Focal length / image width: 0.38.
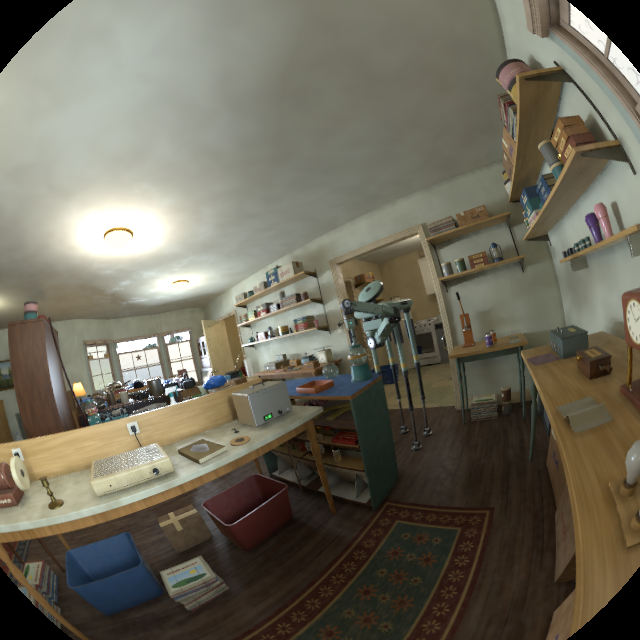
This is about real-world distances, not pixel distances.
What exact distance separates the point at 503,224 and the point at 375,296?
1593mm

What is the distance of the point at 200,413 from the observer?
3.882ft

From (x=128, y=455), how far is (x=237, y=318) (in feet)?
13.83

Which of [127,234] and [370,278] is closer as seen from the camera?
[127,234]

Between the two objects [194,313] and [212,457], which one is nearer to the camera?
[212,457]

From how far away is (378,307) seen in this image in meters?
1.57

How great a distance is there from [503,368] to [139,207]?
3676 millimetres

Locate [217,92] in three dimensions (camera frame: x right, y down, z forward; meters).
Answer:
(-0.523, -1.161, 0.774)

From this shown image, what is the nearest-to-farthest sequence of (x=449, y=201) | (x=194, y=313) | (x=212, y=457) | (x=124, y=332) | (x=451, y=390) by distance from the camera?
(x=212, y=457), (x=449, y=201), (x=451, y=390), (x=124, y=332), (x=194, y=313)

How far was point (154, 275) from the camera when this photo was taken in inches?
114.05

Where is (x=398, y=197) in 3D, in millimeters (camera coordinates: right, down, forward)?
(901, -1406, 2454)

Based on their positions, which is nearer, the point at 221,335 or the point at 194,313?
the point at 221,335

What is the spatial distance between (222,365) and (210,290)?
1.62 m

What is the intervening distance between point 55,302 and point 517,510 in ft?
18.25

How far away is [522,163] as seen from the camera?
39.42 inches

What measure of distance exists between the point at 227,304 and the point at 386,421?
438.5 centimetres

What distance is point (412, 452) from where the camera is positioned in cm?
179.7

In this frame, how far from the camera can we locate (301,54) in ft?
2.16

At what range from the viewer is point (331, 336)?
10.922 ft

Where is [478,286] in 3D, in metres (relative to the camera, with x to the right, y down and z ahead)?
(1.603, -0.339, 2.088)

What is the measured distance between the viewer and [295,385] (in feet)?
6.02

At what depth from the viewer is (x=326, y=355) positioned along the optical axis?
10.111ft

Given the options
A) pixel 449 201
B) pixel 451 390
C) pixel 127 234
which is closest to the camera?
pixel 127 234
